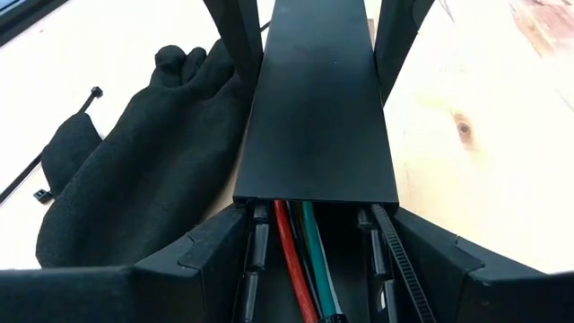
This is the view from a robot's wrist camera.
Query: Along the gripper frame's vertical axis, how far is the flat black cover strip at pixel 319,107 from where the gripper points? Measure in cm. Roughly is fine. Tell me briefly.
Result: Move the gripper 4 centimetres up.
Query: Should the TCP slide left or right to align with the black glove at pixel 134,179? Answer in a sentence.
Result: The side of the gripper that the black glove at pixel 134,179 is on is the left.
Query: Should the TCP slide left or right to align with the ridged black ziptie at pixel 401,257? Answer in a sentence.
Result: The side of the gripper that the ridged black ziptie at pixel 401,257 is on is the right.
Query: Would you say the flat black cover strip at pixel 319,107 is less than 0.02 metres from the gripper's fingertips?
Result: no
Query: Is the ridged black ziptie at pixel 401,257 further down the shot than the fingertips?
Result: Yes.
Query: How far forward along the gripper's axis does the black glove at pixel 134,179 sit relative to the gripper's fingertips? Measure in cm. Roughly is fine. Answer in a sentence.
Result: The forward distance from the fingertips along the gripper's pointing direction to the black glove at pixel 134,179 is 4 centimetres.
